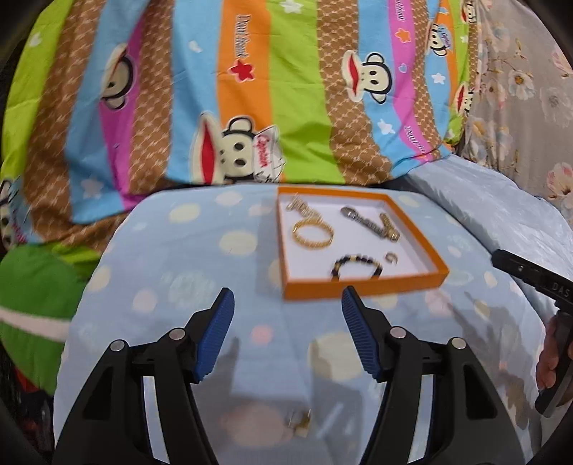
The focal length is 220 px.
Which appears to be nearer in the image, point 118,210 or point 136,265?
point 136,265

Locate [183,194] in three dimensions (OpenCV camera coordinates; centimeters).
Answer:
(-19.0, -7.2, 37.4)

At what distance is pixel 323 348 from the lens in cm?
17.5

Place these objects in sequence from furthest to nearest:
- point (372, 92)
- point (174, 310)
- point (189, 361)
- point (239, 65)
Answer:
point (372, 92)
point (239, 65)
point (174, 310)
point (189, 361)

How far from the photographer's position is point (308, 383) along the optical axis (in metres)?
0.15

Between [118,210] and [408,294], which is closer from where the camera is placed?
[408,294]

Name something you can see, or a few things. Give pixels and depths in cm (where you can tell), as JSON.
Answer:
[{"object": "gold bangle", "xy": [312, 233]}, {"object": "small gold hoop earring", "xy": [392, 258]}, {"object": "light blue dotted cloth", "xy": [179, 250], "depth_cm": 25.8}, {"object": "black bead bracelet", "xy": [356, 267]}, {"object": "orange tray", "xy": [362, 286], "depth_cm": 20.8}, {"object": "striped monkey-print sheet", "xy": [251, 89], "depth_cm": 43.7}]

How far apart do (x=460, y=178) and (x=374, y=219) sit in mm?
439

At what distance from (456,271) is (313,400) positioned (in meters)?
0.28

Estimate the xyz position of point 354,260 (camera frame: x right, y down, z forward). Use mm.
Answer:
(87, 36, 269)

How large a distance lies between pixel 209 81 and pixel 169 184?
9.82 inches

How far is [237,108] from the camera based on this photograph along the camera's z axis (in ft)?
1.42

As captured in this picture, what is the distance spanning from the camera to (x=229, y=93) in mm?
416

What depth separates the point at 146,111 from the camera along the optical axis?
402mm

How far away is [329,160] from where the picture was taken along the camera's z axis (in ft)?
1.73

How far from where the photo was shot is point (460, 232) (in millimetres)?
352

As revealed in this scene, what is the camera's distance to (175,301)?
0.20m

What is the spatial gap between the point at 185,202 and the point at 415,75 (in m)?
0.89
